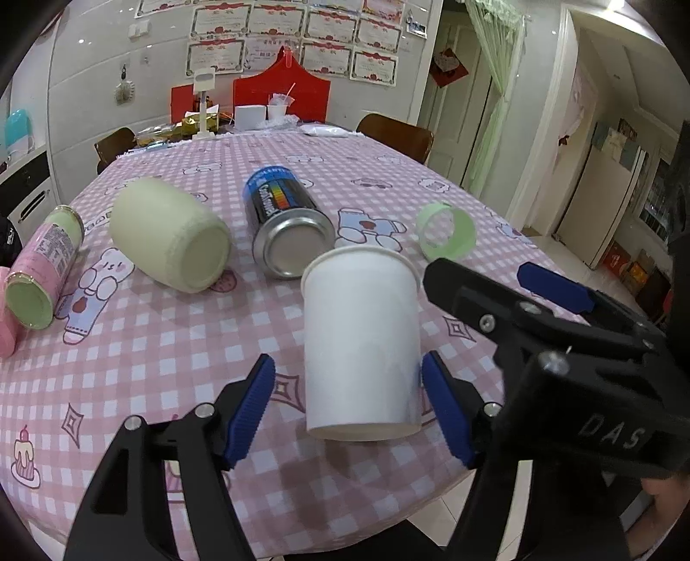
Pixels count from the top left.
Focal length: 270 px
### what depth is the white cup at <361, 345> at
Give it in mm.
about 109mm

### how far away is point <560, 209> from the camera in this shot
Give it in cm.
about 232.7cm

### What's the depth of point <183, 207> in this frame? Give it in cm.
about 15.5cm

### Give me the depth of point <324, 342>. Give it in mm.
about 116mm

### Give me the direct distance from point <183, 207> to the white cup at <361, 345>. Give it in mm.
about 153mm

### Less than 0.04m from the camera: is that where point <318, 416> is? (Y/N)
N

